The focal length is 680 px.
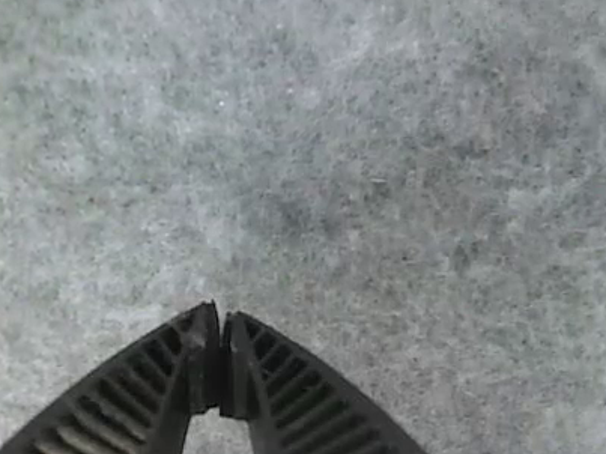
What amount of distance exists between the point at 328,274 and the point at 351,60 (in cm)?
4.7

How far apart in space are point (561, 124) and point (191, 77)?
8.1 centimetres

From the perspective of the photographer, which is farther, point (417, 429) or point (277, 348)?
point (417, 429)

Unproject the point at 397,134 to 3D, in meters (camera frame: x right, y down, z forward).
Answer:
(0.021, -0.020, 0.149)

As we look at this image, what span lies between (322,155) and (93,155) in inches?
1.94

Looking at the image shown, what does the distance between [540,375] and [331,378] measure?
68 millimetres

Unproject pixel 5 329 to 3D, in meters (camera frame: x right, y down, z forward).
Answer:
(-0.064, 0.022, 0.144)

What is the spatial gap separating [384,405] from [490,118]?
68mm

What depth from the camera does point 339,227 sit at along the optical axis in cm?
14.9

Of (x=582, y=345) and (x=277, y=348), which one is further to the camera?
(x=582, y=345)

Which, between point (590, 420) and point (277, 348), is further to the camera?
point (590, 420)

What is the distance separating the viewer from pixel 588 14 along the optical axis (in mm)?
151

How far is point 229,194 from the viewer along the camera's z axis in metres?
0.147

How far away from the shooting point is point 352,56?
0.147 m

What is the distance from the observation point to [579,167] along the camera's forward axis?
0.153 m

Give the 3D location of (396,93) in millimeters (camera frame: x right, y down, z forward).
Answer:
(20, -29, 148)

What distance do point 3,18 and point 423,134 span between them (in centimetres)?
9.2

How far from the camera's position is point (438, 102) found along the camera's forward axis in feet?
0.489

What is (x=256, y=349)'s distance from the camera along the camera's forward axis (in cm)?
12.1

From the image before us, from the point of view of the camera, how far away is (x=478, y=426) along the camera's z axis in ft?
0.513

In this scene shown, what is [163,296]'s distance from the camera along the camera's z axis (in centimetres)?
14.7
